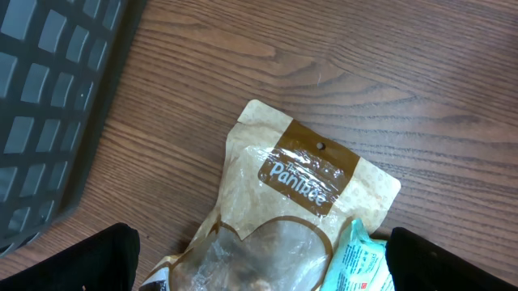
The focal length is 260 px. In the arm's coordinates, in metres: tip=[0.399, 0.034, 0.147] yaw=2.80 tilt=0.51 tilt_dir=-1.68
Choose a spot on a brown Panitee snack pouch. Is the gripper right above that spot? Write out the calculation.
Brown Panitee snack pouch: at (299, 187)
Going straight down, the gripper lands at: (278, 192)
Error right in the image ≈ 0.019 m
Error up in the image ≈ 0.004 m
Image right, in the arm's axes = (cos(yaw), sin(yaw)) = (cos(2.80), sin(2.80)) = (-0.942, 0.335)
Image up, in the arm's axes = (-sin(yaw), cos(yaw)) = (-0.335, -0.942)
Move = error right × image right + error up × image up = 0.019 × (-0.942, 0.335) + 0.004 × (-0.335, -0.942) = (-0.019, 0.003) m
Target = tip + move = (0.399, 0.034) + (-0.019, 0.003) = (0.380, 0.037) m
Distance to move = √((-0.019)² + 0.003²) = 0.019 m
Lined up (within 0.02 m)? 0.019 < 0.02, so yes
